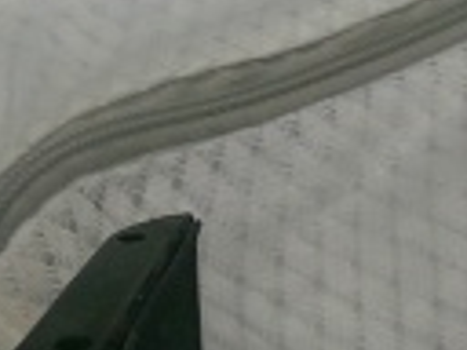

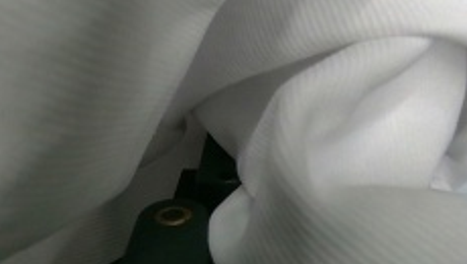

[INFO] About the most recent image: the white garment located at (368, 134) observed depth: 0.08 metres.
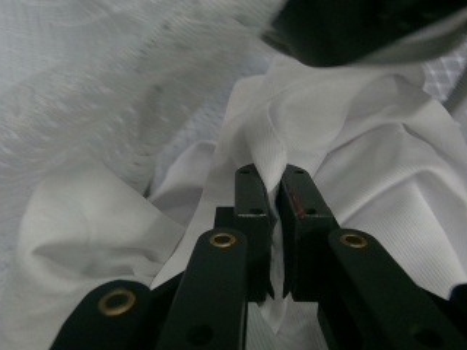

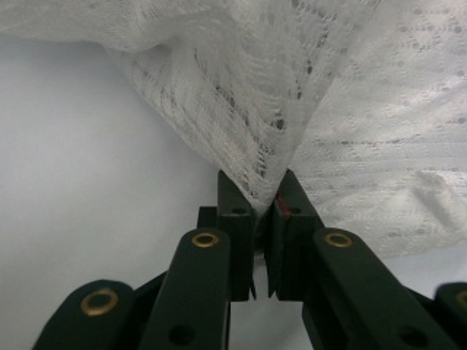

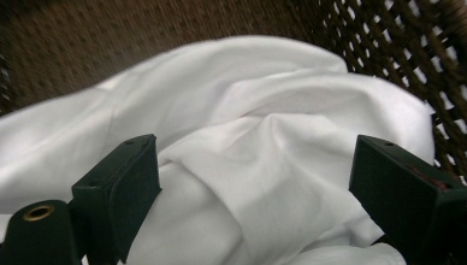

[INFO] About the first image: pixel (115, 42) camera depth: 0.15 metres.
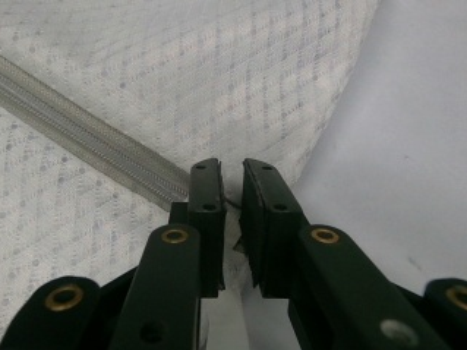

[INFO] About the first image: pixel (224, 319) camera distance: 0.12 metres.
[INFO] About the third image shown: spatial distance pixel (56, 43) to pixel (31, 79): 0.03 metres.
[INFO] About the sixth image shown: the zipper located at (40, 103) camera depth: 0.12 metres.
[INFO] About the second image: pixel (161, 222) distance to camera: 0.08 metres.
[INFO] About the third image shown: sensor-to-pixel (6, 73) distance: 0.17 metres.
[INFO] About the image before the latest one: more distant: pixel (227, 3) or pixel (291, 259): Pixel (227, 3).
